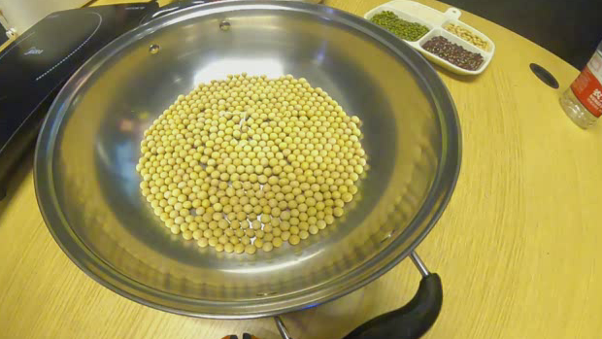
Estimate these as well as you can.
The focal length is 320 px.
From the look of it, the pot near (250, 155) is 21.5cm from the camera.
Measured from the camera, the cooktop near (26, 83) is 22.2cm away.
The range from the camera to the point at (289, 68) is 26.0cm.
